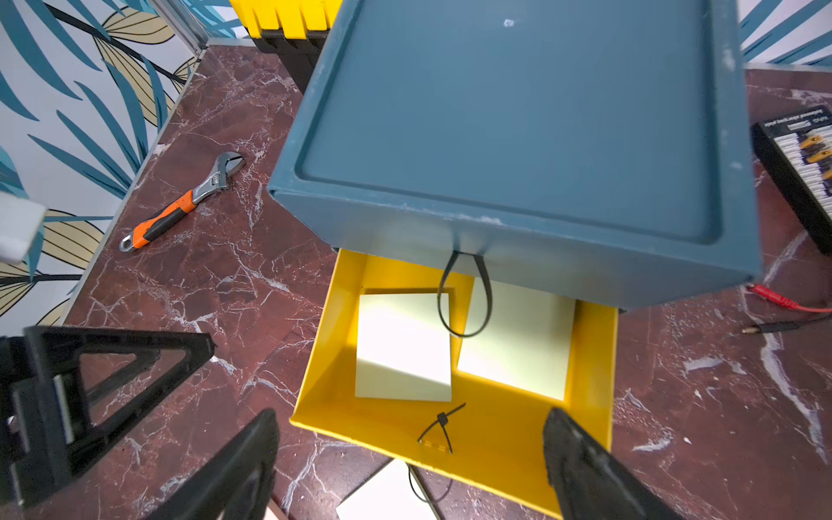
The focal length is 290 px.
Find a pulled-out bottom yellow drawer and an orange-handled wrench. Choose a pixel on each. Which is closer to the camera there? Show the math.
Pulled-out bottom yellow drawer: pixel (495, 430), depth ~ 21.1 cm
Orange-handled wrench: pixel (229, 161), depth ~ 42.6 cm
Depths: 21.1 < 42.6
Closer to the camera: pulled-out bottom yellow drawer
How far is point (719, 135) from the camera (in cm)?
10.5
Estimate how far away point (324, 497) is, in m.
0.293
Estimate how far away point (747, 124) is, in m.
0.105
